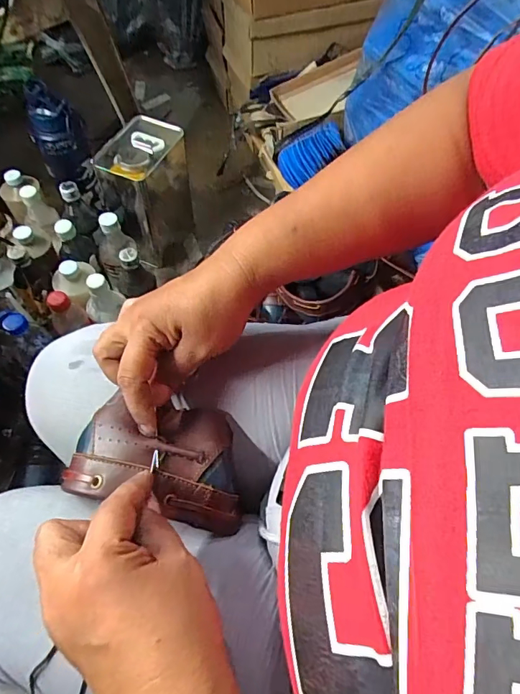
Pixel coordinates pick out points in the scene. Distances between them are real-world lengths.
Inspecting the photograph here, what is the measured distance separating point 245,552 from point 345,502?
0.436 ft

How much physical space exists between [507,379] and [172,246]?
2.972 feet

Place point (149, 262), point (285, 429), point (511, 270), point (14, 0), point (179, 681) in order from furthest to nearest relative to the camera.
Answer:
point (149, 262) > point (14, 0) > point (285, 429) > point (179, 681) > point (511, 270)

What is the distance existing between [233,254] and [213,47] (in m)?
1.068

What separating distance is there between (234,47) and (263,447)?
0.954 metres

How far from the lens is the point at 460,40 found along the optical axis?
54.8cm

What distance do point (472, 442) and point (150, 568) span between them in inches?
6.34

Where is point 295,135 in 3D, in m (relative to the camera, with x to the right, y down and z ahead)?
(0.063, -0.373, 0.790)

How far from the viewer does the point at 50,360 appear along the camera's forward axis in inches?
14.56

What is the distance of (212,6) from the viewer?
3.458 feet

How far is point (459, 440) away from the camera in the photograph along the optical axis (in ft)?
0.466

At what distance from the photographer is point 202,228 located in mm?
1059

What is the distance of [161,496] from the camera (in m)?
0.292

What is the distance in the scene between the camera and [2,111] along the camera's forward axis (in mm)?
1109

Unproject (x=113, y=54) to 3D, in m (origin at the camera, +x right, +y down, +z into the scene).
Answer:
(-0.282, -0.565, 0.865)

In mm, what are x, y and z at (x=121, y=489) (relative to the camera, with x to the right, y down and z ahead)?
(-78, 80, 252)

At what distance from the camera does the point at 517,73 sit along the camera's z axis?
24.0cm

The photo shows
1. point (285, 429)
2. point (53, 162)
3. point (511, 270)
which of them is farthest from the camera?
point (53, 162)

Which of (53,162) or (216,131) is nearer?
(53,162)

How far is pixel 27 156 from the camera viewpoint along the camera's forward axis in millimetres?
1183

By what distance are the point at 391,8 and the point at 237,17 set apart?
385 millimetres

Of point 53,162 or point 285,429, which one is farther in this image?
point 53,162

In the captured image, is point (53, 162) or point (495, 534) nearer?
point (495, 534)
